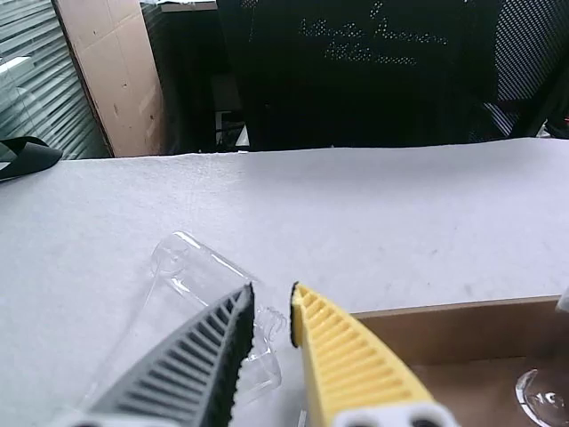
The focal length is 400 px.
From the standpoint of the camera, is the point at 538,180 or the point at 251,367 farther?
the point at 538,180

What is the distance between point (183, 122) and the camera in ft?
4.436

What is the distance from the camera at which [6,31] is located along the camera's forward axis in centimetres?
73.5

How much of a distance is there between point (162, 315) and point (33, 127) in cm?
72.7

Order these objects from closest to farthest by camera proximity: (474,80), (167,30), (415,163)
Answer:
(415,163)
(474,80)
(167,30)

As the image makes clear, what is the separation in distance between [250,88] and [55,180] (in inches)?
10.15

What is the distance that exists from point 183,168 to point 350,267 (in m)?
0.227

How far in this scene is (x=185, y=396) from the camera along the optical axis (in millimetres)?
83

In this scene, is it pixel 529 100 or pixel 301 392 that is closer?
pixel 301 392

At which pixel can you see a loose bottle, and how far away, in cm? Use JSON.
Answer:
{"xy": [191, 277], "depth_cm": 31.3}

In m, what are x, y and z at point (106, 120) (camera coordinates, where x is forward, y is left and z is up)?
(0.872, 0.388, 0.203)

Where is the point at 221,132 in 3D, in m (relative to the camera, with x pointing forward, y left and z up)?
(1.567, 0.249, 0.321)

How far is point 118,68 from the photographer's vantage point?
3.062 feet

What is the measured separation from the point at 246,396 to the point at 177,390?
0.167 metres

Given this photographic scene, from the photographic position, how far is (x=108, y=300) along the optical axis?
0.980 feet

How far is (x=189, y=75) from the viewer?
55.93 inches

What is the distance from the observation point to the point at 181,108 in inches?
52.70

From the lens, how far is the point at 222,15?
1.495ft
